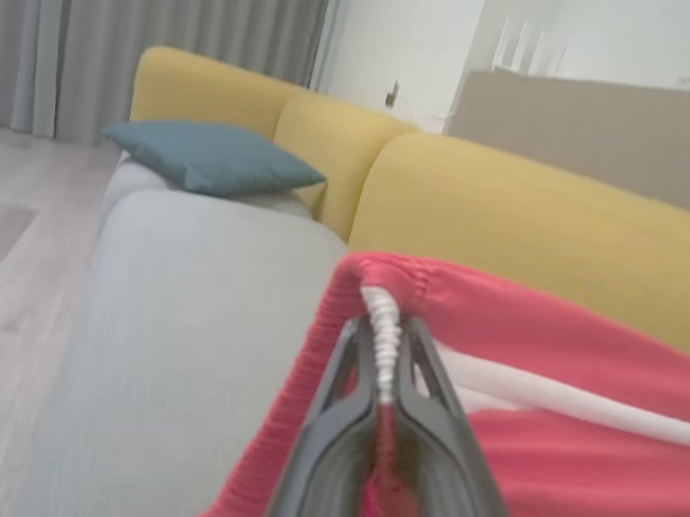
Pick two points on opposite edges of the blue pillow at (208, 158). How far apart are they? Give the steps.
True size ≈ 51.3 cm
Opposite edges: (129, 152), (312, 168)
Apparent size = √((312 − 129)² + (168 − 152)²) = 184 px
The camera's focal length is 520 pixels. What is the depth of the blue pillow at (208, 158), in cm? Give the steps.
Distance = focal length × true size ÷ apparent size = 520 × 51.3 ÷ 184 = 145.0 cm
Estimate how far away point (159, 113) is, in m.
2.397
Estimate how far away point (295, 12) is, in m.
3.196
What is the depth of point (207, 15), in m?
3.034
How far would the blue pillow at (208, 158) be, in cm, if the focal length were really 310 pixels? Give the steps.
Distance = focal length × true size ÷ apparent size = 310 × 51.3 ÷ 184 = 86.4 cm
